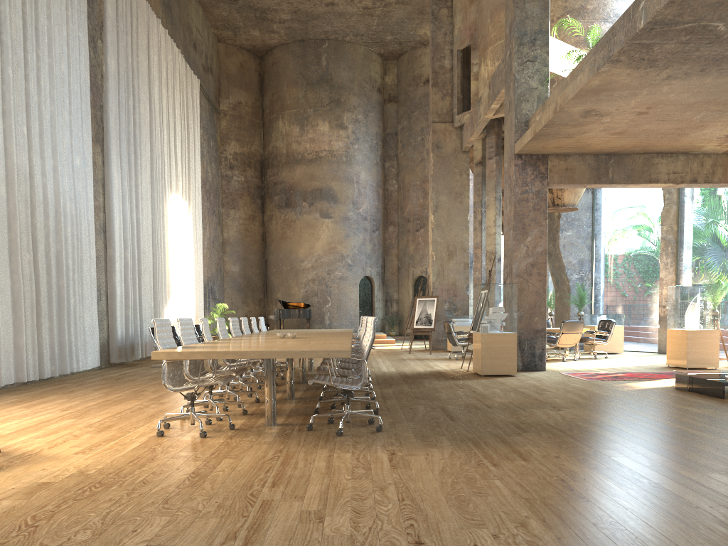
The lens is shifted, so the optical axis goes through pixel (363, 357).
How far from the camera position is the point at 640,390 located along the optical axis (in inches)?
329

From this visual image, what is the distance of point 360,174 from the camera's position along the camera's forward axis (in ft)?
80.9

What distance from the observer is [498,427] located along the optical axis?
5728 mm

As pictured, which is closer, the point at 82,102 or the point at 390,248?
the point at 82,102

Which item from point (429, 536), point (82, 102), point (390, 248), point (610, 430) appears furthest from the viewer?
point (390, 248)

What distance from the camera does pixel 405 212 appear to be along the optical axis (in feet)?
84.1

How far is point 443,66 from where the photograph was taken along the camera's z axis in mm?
17771

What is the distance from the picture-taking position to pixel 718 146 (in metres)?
10.6

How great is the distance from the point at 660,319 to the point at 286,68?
16953mm

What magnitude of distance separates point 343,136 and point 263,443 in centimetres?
2125

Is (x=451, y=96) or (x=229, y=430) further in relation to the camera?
(x=451, y=96)

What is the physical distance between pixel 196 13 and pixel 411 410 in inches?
761

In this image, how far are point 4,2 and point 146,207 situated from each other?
622 centimetres

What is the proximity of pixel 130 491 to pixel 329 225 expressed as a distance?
70.4 feet

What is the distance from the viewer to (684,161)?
36.4 ft

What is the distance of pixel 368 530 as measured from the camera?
9.93 feet

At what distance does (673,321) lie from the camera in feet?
189

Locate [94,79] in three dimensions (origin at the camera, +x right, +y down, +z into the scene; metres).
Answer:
(-5.37, -5.54, 12.46)

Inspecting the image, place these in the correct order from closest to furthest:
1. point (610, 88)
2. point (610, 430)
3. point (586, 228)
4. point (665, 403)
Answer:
point (610, 430), point (665, 403), point (610, 88), point (586, 228)

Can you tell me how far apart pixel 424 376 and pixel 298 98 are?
57.1 feet

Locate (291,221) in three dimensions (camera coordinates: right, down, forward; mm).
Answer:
(-2868, -5354, 24589)

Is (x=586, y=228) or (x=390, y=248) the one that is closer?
(x=586, y=228)

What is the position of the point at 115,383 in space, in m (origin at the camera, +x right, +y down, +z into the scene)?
(-3.90, 0.41, 9.81)
